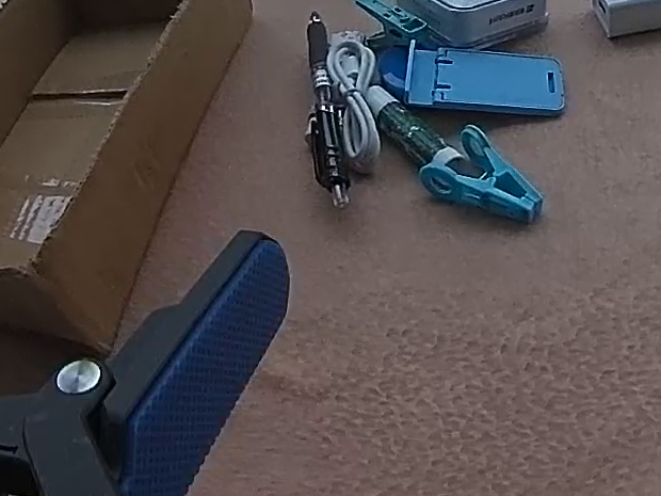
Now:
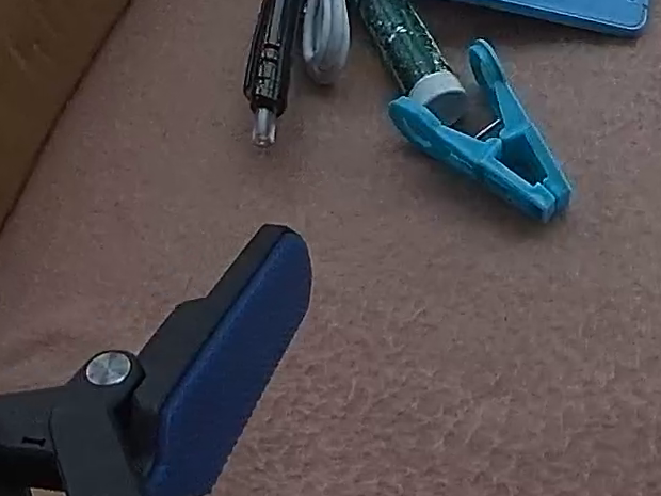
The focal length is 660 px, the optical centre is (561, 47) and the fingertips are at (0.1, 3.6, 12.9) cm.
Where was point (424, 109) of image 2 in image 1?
[446, 167]
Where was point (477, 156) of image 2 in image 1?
[483, 188]
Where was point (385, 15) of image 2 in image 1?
[400, 122]
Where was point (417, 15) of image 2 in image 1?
[420, 120]
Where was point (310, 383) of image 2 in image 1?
[406, 341]
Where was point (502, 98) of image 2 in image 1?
[490, 156]
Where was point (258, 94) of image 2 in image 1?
[332, 177]
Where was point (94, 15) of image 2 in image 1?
[175, 150]
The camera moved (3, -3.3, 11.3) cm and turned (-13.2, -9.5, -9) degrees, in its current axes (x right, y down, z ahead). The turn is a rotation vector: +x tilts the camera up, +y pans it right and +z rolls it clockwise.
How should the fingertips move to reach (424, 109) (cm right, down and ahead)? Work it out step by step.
In image 1: (446, 167)
Lens distortion: small
Corrected for the turn = (446, 167) rotated by (13.2, 9.5, 9) degrees = (552, 3)
Disparity in x = 552 - 424 = 128 px
Pixels from centre = 552 - 561 = -9 px
Depth = (focal length × move right - pixels from centre × move ahead) / disparity = (660 × 3 - (-9) × 11.3) / 128 = (1980 - (-101.7)) / 128 = 2081.7 / 128 = 16.3 cm
Right of the camera = (x - centre x) × depth / focal length = (424 - 561) × 16.3 / 660 = -3.4 cm
Down from the camera = (y - centre y) × depth / focal length = (109 - 47) × 16.3 / 660 = 1.5 cm
From the fingertips = (right, down, depth) - fingertips = (-3.4, 1.5, 16.3) - (0.1, 3.6, 12.9) = (-3.5, -2.1, 3.4) cm
Would the fingertips close on that exact spot? no
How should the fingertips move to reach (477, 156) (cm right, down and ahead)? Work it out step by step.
In image 1: (483, 188)
Lens distortion: small
Corrected for the turn = (483, 188) rotated by (13.2, 9.5, 9) degrees = (585, 29)
Disparity in y = 29 - 156 = -127 px
Pixels from centre = 29 - 47 = -18 px
Depth = (focal length × move down - pixels from centre × move ahead) / disparity = (660 × (-3.3) - (-18) × 11.3) / (-127) = (-2178 - (-203.4)) / (-127) = -1974.6 / (-127) = 15.5 cm
Right of the camera = (x - centre x) × depth / focal length = (477 - 561) × 15.5 / 660 = -2.0 cm
Down from the camera = (y - centre y) × depth / focal length = (156 - 47) × 15.5 / 660 = 2.6 cm
From the fingertips = (right, down, depth) - fingertips = (-2.0, 2.6, 15.5) - (0.1, 3.6, 12.9) = (-2.1, -1.0, 2.6) cm
Would the fingertips close on that exact spot? no
